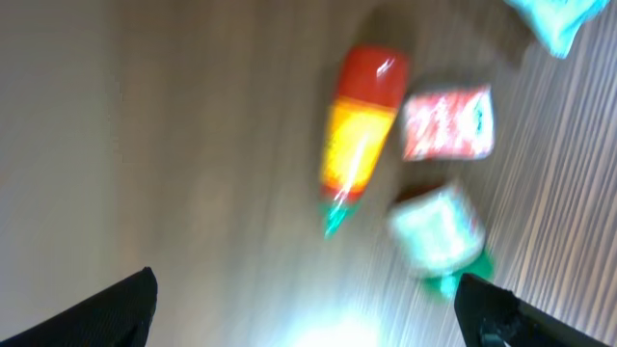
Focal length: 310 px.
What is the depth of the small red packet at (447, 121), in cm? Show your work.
True span ~ 6.2 cm
Edges: (446, 90), (449, 158)
Span in the image = sqrt((449 - 446)**2 + (158 - 90)**2) = 68 px
Distance from the camera = focal length * true span / span in the image = 310 * 6.2 / 68 = 28.3 cm
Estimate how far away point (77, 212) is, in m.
0.458
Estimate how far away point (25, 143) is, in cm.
47.1
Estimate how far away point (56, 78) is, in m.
0.439
